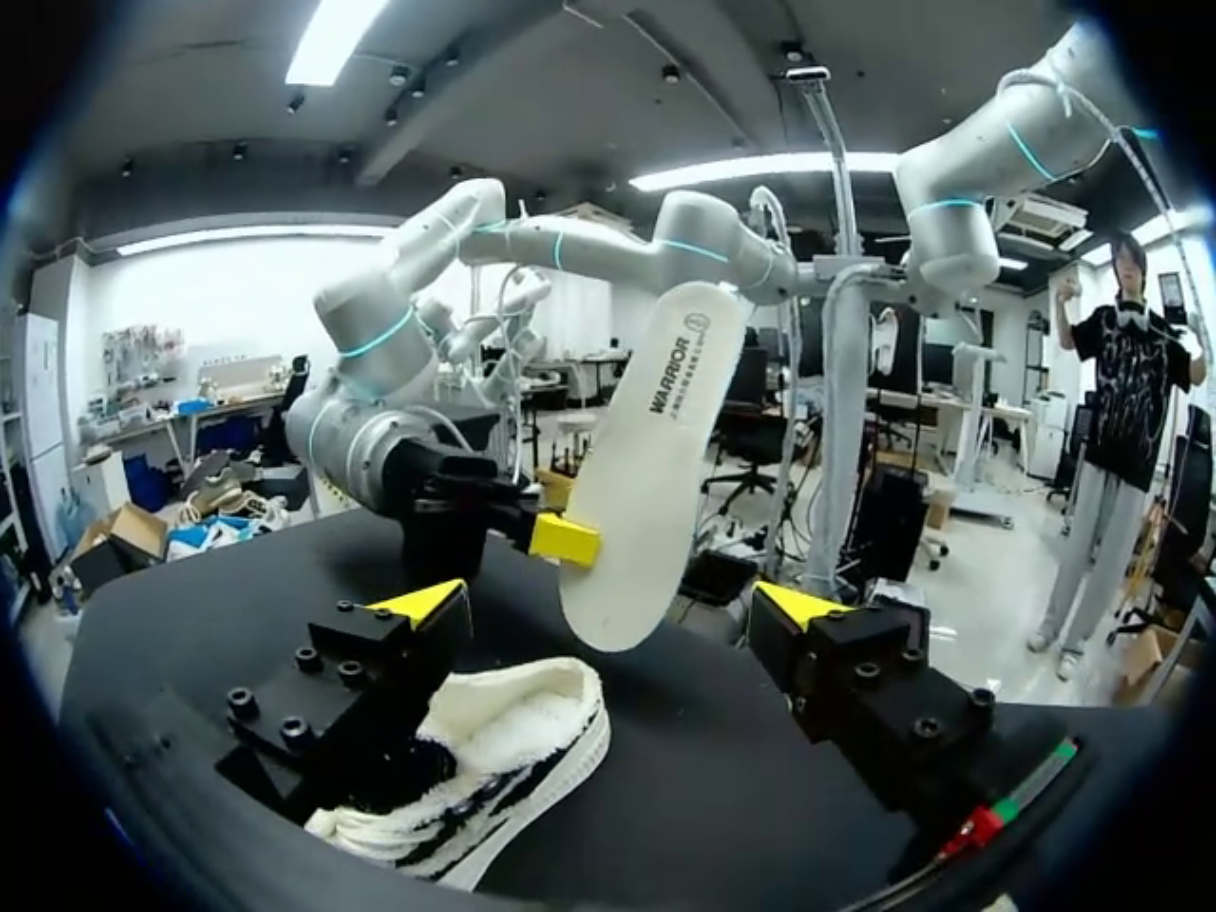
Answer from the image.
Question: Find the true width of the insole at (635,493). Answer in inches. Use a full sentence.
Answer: Side to side, the width of the insole at (635,493) is about 2.8 inches.

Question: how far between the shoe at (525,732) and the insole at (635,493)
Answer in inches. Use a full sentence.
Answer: In the real scene, the shoe at (525,732) and the insole at (635,493) are separated by 7.0 inches, point to point.

